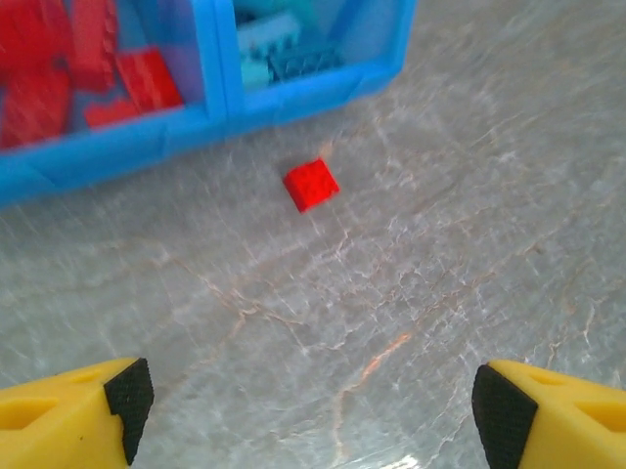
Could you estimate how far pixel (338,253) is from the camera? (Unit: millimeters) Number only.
310
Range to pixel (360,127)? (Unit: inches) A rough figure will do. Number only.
14
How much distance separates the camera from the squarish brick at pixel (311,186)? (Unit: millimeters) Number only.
297
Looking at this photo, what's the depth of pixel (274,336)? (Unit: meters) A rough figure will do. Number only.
0.28
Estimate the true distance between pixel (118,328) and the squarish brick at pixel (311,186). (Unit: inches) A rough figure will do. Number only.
7
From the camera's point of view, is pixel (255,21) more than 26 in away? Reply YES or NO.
NO
